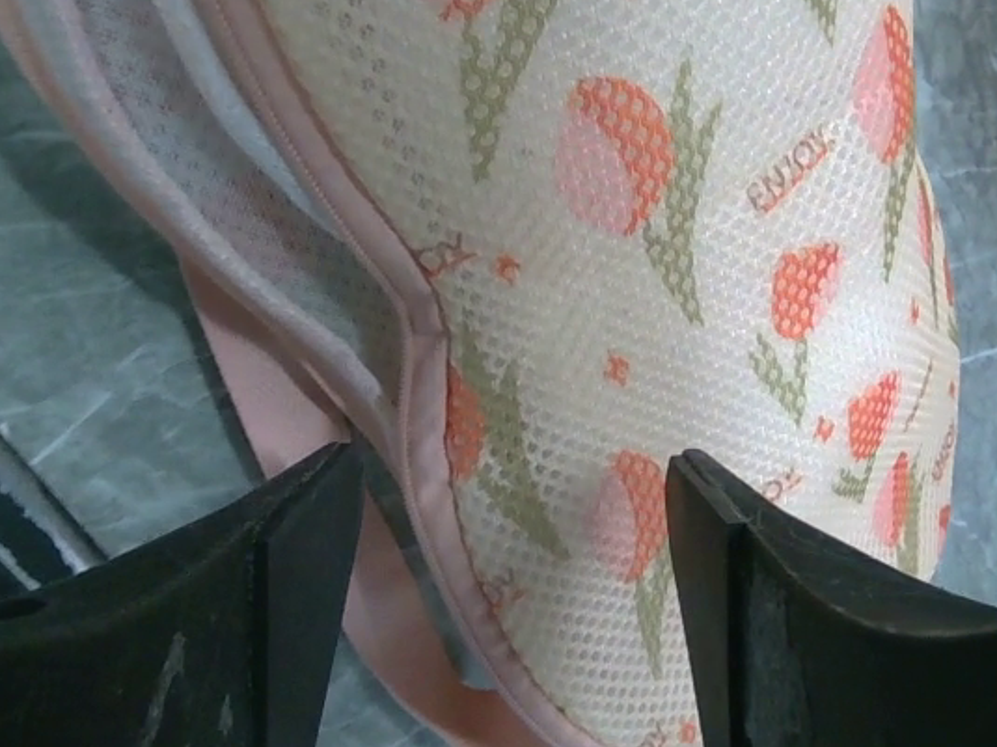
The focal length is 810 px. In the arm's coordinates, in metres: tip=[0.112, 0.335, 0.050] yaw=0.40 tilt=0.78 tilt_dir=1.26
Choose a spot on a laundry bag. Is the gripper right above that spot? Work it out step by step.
Laundry bag: at (509, 155)
Going straight down, the gripper lands at: (501, 459)
Gap right in the image ≈ -0.004 m
Gap up in the image ≈ 0.056 m
Image right, in the arm's axes = (cos(yaw), sin(yaw)) = (cos(0.40), sin(0.40)) = (0.921, 0.389)
Image up, in the arm's axes = (-sin(yaw), cos(yaw)) = (-0.389, 0.921)
Move = gap right × image right + gap up × image up = -0.004 × (0.921, 0.389) + 0.056 × (-0.389, 0.921) = (-0.025, 0.050) m
Goal = tip + move = (0.112, 0.335) + (-0.025, 0.050) = (0.087, 0.385) m
Distance to move = √((-0.025)² + 0.050²) = 0.056 m
Lined up (within 0.02 m)? 0.056 ≥ 0.02, so no
